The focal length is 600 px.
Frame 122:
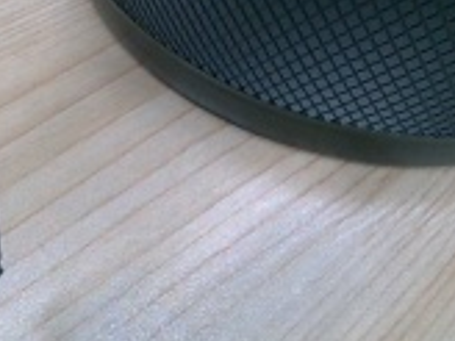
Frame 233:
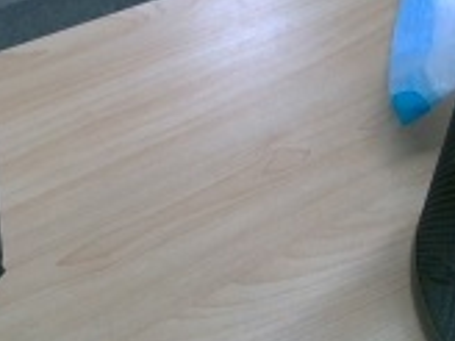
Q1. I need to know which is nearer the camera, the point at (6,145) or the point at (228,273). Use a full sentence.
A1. In the comparison between the point at (6,145) and the point at (228,273), the closer to the camera is the point at (228,273).

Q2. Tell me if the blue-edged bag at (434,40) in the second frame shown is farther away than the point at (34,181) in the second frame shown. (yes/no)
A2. yes

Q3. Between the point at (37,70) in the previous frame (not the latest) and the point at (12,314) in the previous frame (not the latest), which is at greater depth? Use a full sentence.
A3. Of the point at (37,70) in the previous frame (not the latest) and the point at (12,314) in the previous frame (not the latest), the more remote from the camera is the point at (37,70) in the previous frame (not the latest).

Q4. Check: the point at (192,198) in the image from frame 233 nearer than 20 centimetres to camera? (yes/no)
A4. no

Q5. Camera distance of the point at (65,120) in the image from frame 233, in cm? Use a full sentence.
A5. The estimated depth of the point at (65,120) in the image from frame 233 from the camera is 37.2 centimetres.

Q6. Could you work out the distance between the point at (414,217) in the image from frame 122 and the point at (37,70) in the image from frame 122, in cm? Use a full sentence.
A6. The real-world distance between the point at (414,217) in the image from frame 122 and the point at (37,70) in the image from frame 122 is approximately 10.2 centimetres.

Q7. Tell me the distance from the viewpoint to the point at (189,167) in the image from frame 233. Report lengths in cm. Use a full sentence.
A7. The scene depth at the point at (189,167) in the image from frame 233 is 35.2 centimetres.

